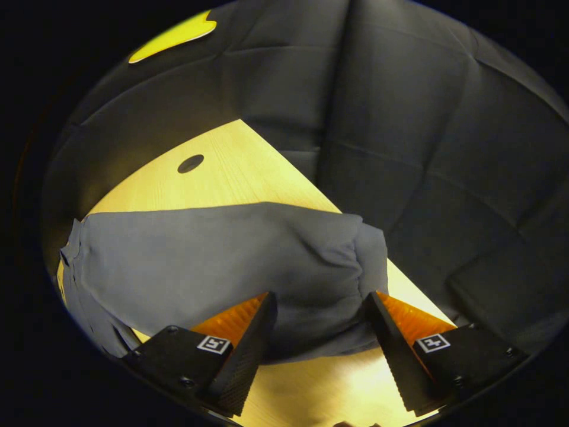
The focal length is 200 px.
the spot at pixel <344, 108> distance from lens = 32.4 cm.
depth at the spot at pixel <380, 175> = 36.5 cm.
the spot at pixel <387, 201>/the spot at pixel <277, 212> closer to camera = The spot at pixel <277, 212>.
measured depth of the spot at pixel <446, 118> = 20.2 cm.
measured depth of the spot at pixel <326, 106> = 36.7 cm.
